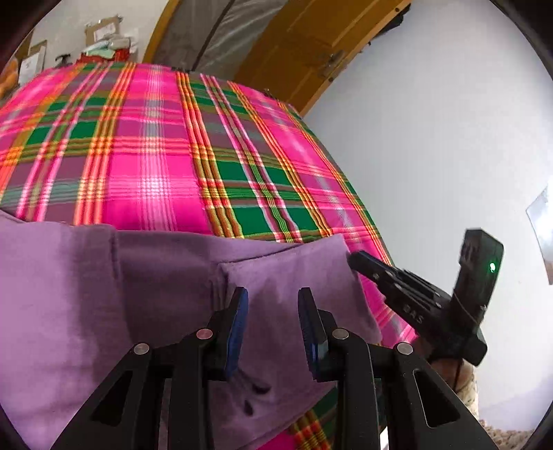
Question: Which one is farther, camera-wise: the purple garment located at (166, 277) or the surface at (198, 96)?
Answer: The surface at (198, 96)

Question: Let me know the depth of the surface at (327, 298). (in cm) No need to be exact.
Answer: ~20 centimetres

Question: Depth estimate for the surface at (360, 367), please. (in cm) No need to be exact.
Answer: ~6 centimetres

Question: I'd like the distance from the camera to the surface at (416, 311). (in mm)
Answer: ~133 millimetres

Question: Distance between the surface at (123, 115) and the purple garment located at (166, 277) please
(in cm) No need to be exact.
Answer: ~24 centimetres

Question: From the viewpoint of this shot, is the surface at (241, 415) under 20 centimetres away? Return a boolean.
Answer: True

